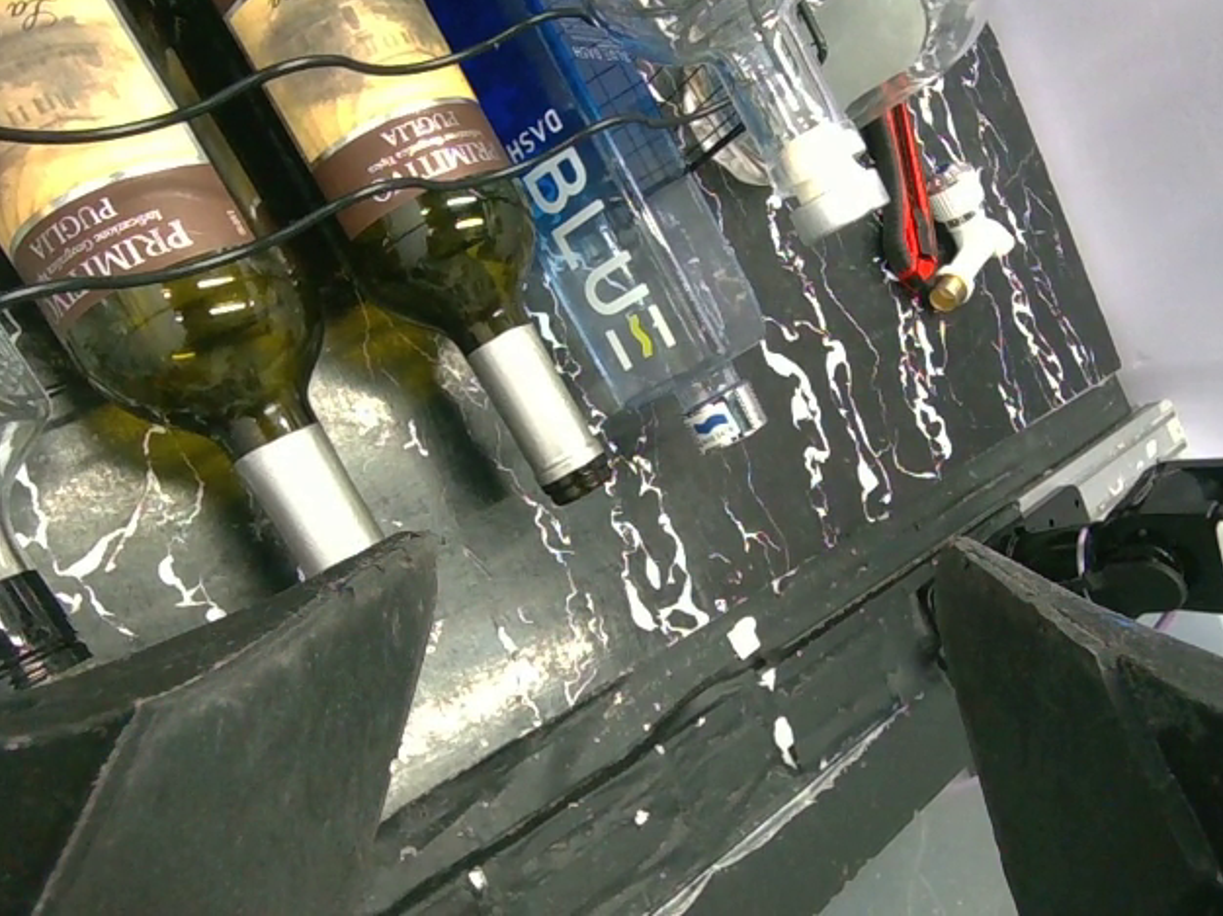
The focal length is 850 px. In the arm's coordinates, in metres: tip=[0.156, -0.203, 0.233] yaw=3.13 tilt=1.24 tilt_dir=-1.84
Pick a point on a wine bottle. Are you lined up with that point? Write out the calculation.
Wine bottle: at (12, 55)
Where the gripper would land if it went straight down: (349, 630)
Gap right in the picture: about -0.126 m
Gap up in the picture: about 0.142 m
Picture right, in the arm's axes = (cos(yaw), sin(yaw)) = (cos(3.13), sin(3.13)) = (-1.000, 0.012)
Picture up, in the arm's axes = (-sin(yaw), cos(yaw)) = (-0.012, -1.000)
Move = gap right * picture right + gap up * picture up = -0.126 * (-1.000, 0.012) + 0.142 * (-0.012, -1.000) = (0.124, -0.144) m
Target = tip + move = (0.156, -0.203) + (0.124, -0.144) = (0.280, -0.347) m
Length of the move = sqrt(0.124^2 + (-0.144)^2) = 0.190 m
Lined up (within 0.02 m)? 0.190 >= 0.02, so no
